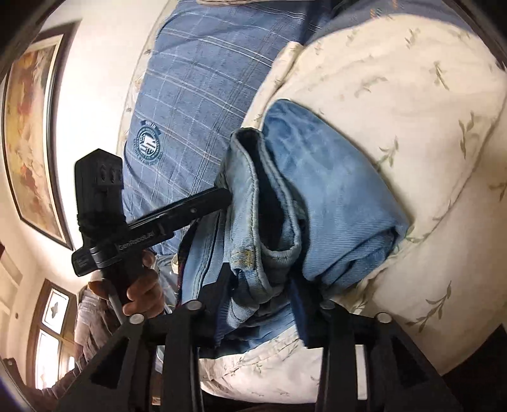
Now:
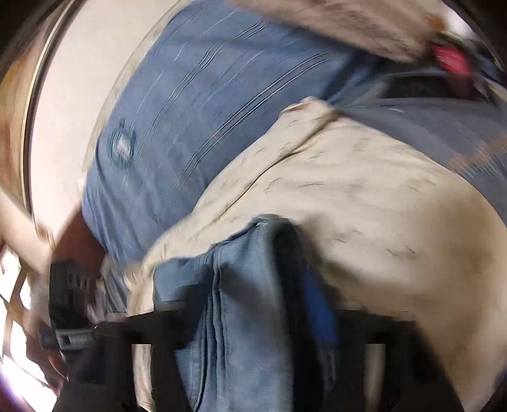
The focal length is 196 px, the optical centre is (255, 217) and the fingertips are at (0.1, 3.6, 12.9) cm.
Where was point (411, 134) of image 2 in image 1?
[344, 22]
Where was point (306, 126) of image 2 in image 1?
[287, 60]
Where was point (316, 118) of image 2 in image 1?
[291, 52]
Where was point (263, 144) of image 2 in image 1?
[263, 86]
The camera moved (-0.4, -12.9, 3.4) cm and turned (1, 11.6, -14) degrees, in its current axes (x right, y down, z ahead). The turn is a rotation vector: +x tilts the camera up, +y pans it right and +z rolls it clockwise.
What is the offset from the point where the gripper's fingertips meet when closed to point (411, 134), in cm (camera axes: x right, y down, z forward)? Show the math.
Match in image 1: (344, 22)
Lens distortion: too large to triangulate
Depth by eye ~ 11.7 cm
Right of the camera ~ 13.4 cm
Down from the camera ~ -7.2 cm
From the fingertips = (right, down, depth) - fingertips = (13.4, -7.2, 11.7) - (0.1, 3.6, 12.9) = (13.3, -10.8, -1.2) cm
Between the fingers? no
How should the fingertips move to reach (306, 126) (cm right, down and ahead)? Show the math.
Match in image 1: (287, 60)
Lens distortion: too large to triangulate
Depth by eye ~ 23.1 cm
Right of the camera ~ 6.6 cm
Down from the camera ~ -11.8 cm
From the fingertips = (right, down, depth) - fingertips = (6.6, -11.8, 23.1) - (0.1, 3.6, 12.9) = (6.5, -15.4, 10.2) cm
Between the fingers? no
